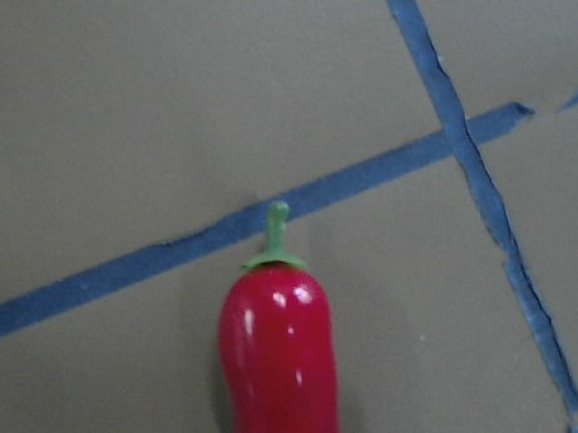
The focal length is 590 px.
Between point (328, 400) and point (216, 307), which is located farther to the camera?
point (216, 307)

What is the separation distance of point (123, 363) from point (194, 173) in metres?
0.07

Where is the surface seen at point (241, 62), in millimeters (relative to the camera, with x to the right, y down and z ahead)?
(-16, -53, 202)

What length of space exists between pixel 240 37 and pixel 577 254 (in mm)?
141

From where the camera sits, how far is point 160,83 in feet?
0.65

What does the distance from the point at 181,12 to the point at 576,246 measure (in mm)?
161

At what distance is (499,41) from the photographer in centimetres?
21.2

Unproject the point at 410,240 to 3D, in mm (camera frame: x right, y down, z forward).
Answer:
(42, 8, 202)

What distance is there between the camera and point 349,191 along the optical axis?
201mm

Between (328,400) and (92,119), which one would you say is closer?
(328,400)

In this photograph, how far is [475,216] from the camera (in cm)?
20.5

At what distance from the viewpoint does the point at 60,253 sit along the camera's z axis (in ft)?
0.62

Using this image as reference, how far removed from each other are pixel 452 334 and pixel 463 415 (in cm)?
2.7

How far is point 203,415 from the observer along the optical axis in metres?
0.19

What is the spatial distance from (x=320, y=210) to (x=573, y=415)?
4.45 inches

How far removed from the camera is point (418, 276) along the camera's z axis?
0.659ft

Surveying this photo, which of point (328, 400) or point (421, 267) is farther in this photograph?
point (421, 267)

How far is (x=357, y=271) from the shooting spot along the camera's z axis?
0.20 metres

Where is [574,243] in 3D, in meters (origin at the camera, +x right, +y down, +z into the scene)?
(0.102, 0.010, 0.207)

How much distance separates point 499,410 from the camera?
0.20 metres

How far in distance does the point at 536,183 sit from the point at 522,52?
48mm
